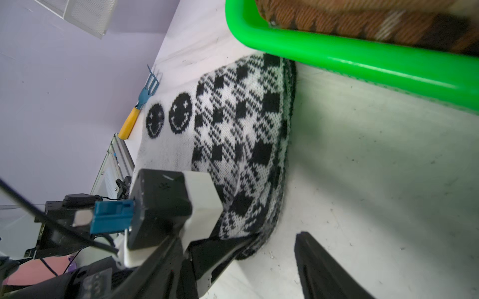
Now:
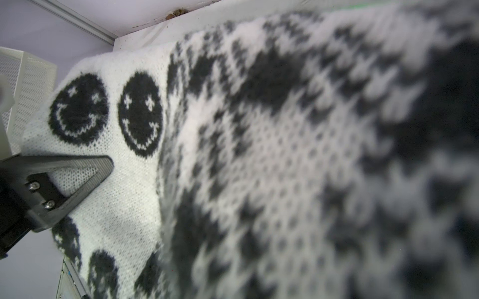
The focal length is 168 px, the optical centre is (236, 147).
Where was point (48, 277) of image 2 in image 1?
[95, 151]
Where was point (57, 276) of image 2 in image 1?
[103, 156]
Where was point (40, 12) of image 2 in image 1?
out of view
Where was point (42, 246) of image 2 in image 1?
[96, 116]
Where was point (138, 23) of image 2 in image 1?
out of view
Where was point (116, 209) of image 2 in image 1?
out of view
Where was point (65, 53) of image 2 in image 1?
out of view
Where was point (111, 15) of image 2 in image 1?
out of view
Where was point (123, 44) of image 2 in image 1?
out of view
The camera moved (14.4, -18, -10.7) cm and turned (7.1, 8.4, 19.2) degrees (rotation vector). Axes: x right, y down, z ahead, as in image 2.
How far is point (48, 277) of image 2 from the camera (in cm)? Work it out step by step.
Same point in image 1: (95, 151)
Lens distortion: small, but non-square pixels can throw off triangulation
Depth by eye ~ 58.8 cm
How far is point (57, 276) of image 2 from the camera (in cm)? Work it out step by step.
Same point in image 1: (103, 156)
Lens distortion: small, but non-square pixels can throw off triangulation
Depth by eye ~ 60.8 cm
